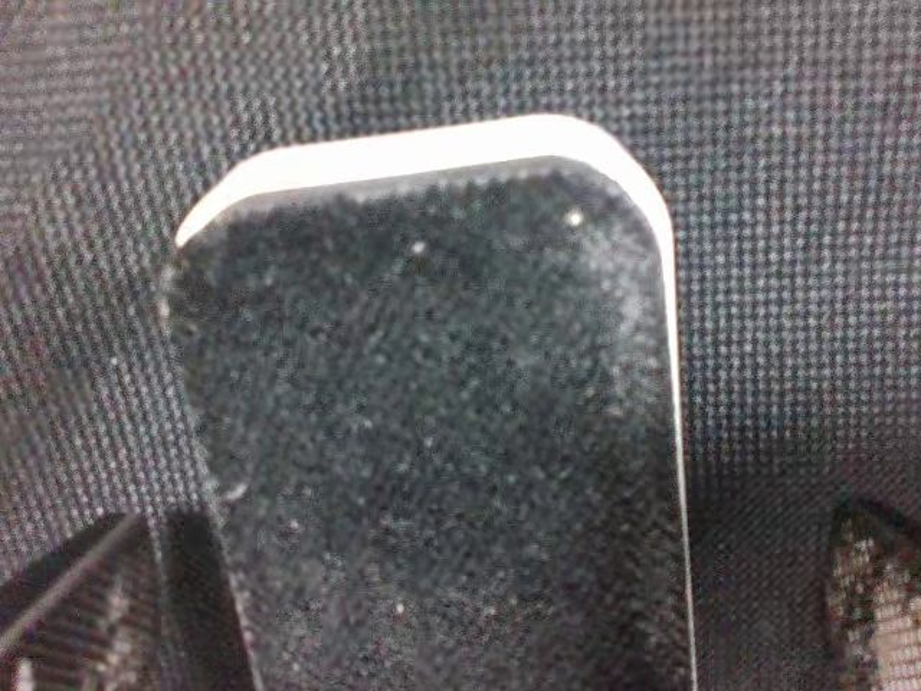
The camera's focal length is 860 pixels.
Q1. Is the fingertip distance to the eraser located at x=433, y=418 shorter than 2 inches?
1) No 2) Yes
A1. 2

